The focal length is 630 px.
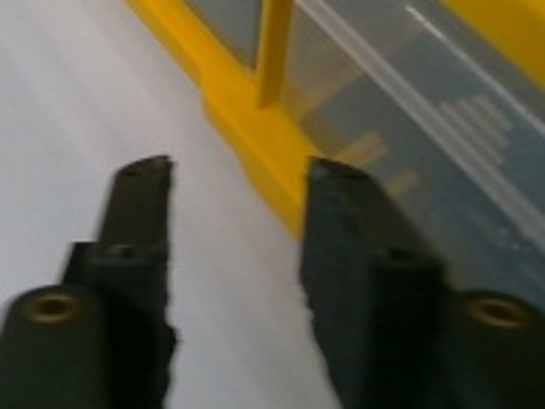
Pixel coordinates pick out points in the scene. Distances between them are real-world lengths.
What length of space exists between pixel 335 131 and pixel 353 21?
0.05 meters

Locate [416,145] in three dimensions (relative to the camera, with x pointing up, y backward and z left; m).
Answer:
(0.014, -0.149, -0.032)

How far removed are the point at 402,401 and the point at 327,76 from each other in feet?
0.31

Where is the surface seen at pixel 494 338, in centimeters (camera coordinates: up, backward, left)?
(-1.4, -7.2, -2.3)

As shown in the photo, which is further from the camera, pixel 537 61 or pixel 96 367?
pixel 537 61

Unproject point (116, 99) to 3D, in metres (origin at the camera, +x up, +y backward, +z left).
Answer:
(0.037, -0.215, 0.055)

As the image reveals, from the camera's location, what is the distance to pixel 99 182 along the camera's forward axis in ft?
0.66

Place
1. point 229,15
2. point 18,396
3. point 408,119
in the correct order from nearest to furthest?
point 18,396, point 408,119, point 229,15

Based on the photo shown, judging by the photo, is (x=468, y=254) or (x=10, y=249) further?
(x=10, y=249)

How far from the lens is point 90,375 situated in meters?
0.06

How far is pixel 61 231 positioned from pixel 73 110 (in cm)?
4.6

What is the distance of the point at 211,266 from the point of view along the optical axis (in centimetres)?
19.4

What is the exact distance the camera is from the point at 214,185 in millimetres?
205

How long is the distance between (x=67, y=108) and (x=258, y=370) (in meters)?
0.11

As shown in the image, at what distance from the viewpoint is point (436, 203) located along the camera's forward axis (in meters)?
0.16

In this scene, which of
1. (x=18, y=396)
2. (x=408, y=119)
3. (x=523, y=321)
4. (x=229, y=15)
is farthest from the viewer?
(x=229, y=15)

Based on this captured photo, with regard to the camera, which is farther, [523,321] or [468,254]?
[468,254]

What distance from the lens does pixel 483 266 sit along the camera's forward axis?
0.16 meters

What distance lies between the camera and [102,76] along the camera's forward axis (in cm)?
21.9

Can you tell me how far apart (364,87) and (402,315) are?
8.1 centimetres

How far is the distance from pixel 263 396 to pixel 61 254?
7.4cm

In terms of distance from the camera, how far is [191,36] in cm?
20.0

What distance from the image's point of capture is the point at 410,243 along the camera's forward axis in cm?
8.3
